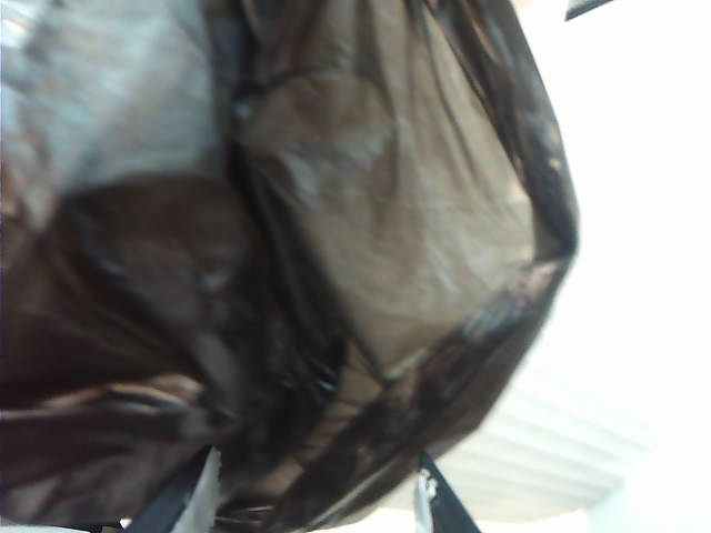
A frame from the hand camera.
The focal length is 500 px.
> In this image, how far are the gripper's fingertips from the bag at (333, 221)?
~45 mm
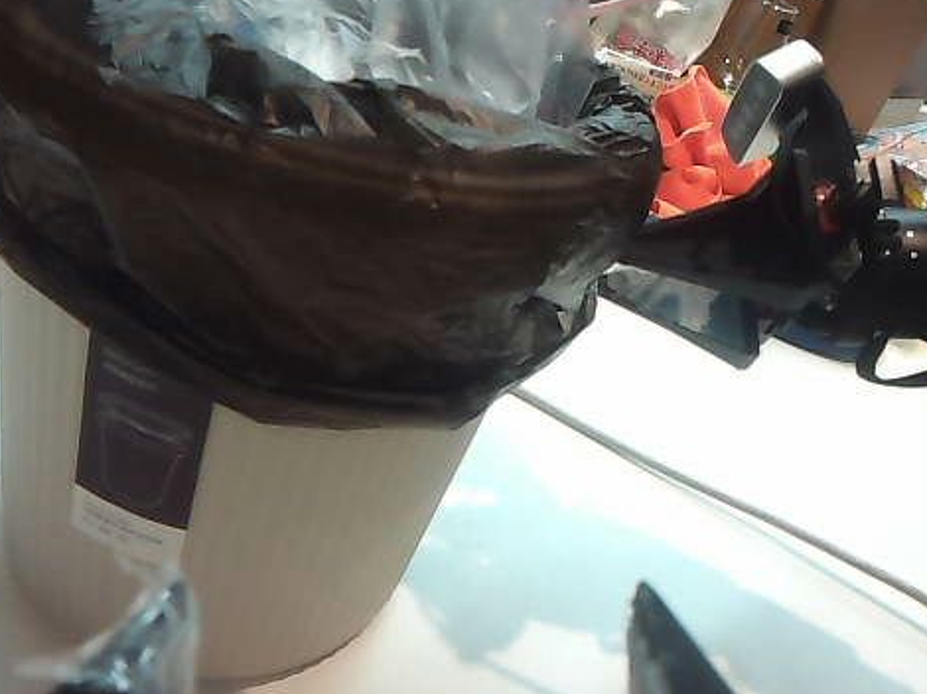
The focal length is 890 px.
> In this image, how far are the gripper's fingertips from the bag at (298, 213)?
~146 mm
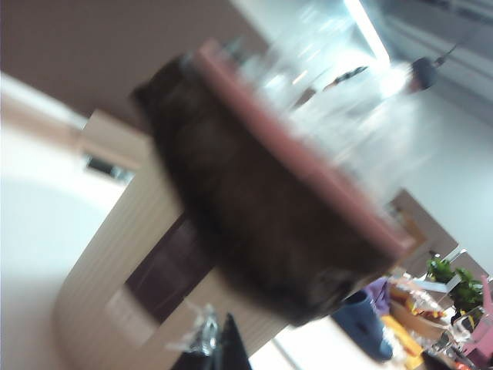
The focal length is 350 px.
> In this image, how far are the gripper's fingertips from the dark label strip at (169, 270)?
~178 mm
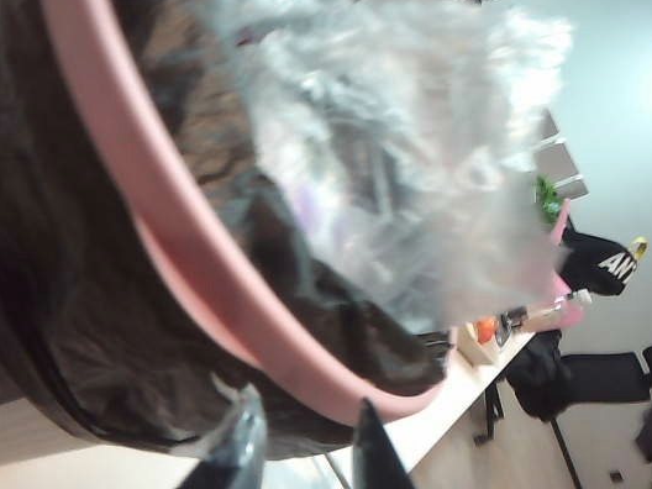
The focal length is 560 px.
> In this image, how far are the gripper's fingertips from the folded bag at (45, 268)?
~97 mm
